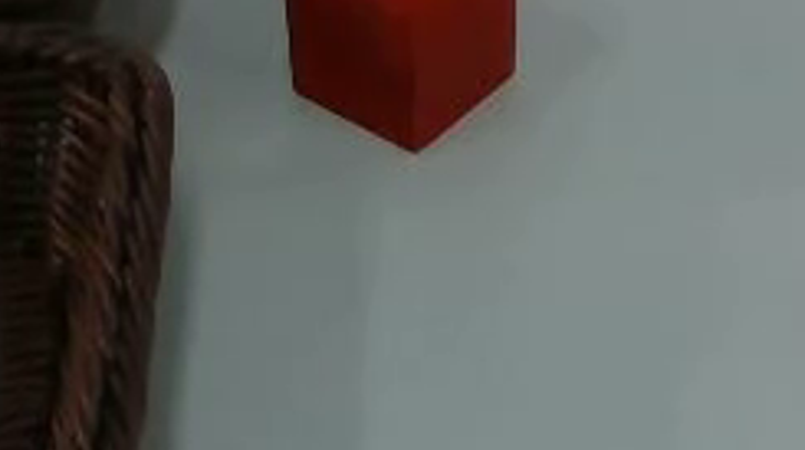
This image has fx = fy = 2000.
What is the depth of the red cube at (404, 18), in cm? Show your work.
Actual span ≈ 6.8 cm
Edges: (287, 18), (517, 18)
Apparent span = 517 - 287 = 230 px
Distance from the camera = focal length · actual span / apparent span = 2000 · 6.8 / 230 = 59.1 cm
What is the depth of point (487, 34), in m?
0.591
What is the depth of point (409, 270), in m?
0.562
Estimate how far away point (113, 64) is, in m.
0.517
